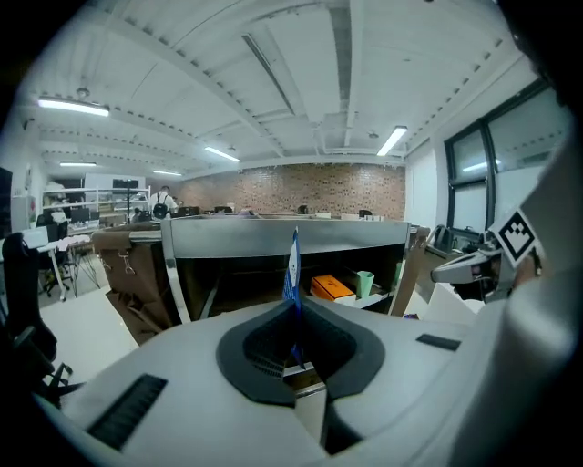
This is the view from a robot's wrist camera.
Work out how far the spot at pixel (193, 235) is from the camera's viewpoint. Report lengths in centimeters. Just the number.
Answer: 23.5
For this image, determine the depth of the spot at pixel (166, 264). Report lengths in centimeters. Just the number.
Answer: 22.2
Any idea how far the spot at pixel (191, 315) is from the spot at pixel (216, 119) (centimeters)? Just the number.
Answer: 319.5
Estimate how far the spot at pixel (340, 198) lies from the spot at pixel (166, 264) in the physical scene. Report lengths in centimeters. Just the number.
Answer: 375.1
Is the spot at pixel (340, 198) more distant from the camera than 200 cm? Answer yes or no.
Answer: Yes.
How far into the scene is the spot at pixel (191, 315), counting from the camera (centimeters)? Just the number.
Answer: 27.2
Give me the depth of the spot at pixel (391, 153). Report lengths in centimeters. Just the number.
Answer: 280.6
